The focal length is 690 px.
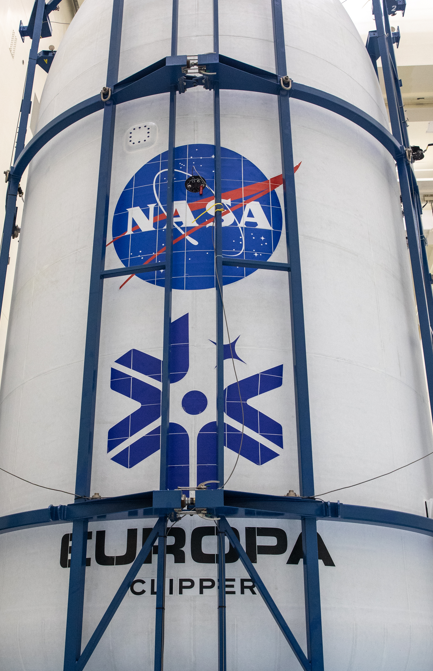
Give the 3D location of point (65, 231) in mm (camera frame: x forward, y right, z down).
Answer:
(7377, -1620, -1117)

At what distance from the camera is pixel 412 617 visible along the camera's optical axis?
5993 mm

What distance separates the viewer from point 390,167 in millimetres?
8434

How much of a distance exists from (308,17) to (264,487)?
583 centimetres

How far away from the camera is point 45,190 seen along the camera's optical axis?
807cm

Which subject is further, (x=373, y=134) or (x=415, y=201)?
(x=415, y=201)

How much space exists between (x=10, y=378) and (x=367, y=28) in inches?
746

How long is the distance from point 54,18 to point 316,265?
1731 centimetres

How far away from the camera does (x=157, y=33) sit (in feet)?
25.8

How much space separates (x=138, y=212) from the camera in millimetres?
6826

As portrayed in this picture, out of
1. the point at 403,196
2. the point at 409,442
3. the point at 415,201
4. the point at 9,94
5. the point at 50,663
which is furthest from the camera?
the point at 9,94

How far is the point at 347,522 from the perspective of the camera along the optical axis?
594cm

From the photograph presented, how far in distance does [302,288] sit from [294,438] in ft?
4.53

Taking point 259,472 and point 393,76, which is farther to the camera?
point 393,76

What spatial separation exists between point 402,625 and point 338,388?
1997mm

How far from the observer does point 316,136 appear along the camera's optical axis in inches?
289

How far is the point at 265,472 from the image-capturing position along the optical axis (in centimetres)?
585

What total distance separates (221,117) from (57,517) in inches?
165

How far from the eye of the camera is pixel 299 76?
25.2ft

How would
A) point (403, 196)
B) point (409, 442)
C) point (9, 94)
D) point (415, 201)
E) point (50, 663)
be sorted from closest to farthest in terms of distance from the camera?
point (50, 663)
point (409, 442)
point (403, 196)
point (415, 201)
point (9, 94)

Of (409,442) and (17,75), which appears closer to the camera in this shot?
(409,442)

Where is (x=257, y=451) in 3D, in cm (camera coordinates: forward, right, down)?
(590, 34, 97)

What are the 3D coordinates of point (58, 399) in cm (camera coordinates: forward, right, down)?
(660, -150, 61)
